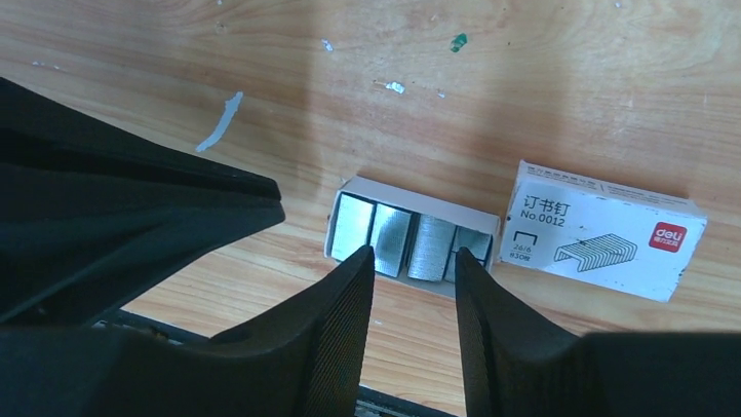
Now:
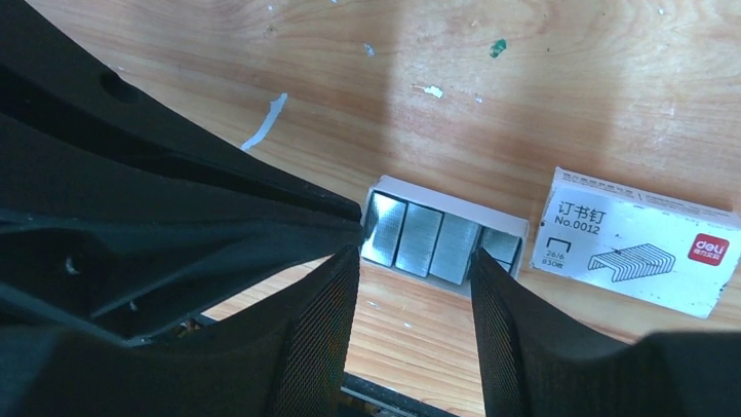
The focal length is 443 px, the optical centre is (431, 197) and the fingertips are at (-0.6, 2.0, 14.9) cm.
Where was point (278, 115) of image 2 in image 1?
[234, 115]
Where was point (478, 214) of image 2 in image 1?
[448, 211]
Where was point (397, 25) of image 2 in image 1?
[355, 19]
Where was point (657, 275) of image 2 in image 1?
[620, 264]
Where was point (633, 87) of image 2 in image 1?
[593, 80]
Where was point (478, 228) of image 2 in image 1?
[450, 227]
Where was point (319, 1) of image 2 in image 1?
out of view
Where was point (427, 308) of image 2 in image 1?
[397, 305]
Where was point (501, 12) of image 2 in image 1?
[460, 6]
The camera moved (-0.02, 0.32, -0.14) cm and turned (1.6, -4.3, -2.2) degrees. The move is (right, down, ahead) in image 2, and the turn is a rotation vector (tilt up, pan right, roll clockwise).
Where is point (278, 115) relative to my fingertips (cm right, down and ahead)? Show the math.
Same point in image 1: (234, 115)
Lens distortion: small
Without the rotation = (234, 115) rotated by (-1.6, 4.3, 2.2) degrees = (276, 123)
Disparity in y = 123 - 115 = 8 px, too small to triangulate
Depth by eye ≈ 17.1 cm
Right of the camera = (x - centre x) × depth / focal length = (278 - 431) × 17.1 / 443 = -5.9 cm
Down from the camera = (y - centre y) × depth / focal length = (115 - 197) × 17.1 / 443 = -3.2 cm
From the fingertips = (right, down, depth) - fingertips = (-5.9, -3.2, 17.1) - (-0.6, 2.0, 14.9) = (-5.3, -5.2, 2.2) cm
Would closing now pinch that exact spot? no
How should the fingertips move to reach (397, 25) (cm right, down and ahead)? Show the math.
Same point in image 1: (355, 19)
Lens distortion: small
Without the rotation = (355, 19) rotated by (-1.6, 4.3, 2.2) degrees = (396, 33)
Disparity in y = 33 - 25 = 8 px, too small to triangulate
Depth by eye ≈ 14.5 cm
Right of the camera = (x - centre x) × depth / focal length = (397 - 431) × 14.5 / 443 = -1.1 cm
Down from the camera = (y - centre y) × depth / focal length = (25 - 197) × 14.5 / 443 = -5.6 cm
From the fingertips = (right, down, depth) - fingertips = (-1.1, -5.6, 14.5) - (-0.6, 2.0, 14.9) = (-0.5, -7.6, -0.4) cm
Would closing now pinch that exact spot? no
